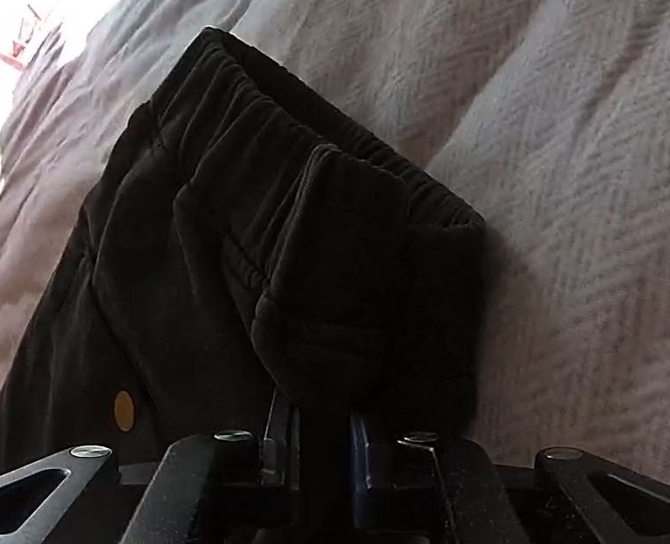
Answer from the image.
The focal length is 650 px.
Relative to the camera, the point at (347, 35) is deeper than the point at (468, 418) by 12.9 centimetres.
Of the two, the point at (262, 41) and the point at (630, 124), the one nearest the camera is the point at (630, 124).
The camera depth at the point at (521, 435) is 14.8 centimetres.
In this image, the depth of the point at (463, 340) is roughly 16.5 centimetres.
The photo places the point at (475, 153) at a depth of 20.6 centimetres.
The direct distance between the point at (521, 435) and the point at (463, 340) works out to 2.9 centimetres.
